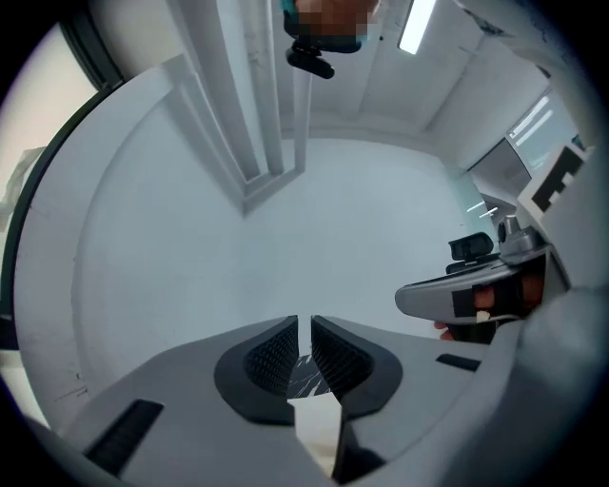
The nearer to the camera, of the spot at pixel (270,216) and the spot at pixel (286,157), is the spot at pixel (270,216).
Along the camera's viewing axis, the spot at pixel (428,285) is 8.8 cm out.
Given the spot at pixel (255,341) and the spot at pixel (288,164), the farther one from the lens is the spot at pixel (288,164).
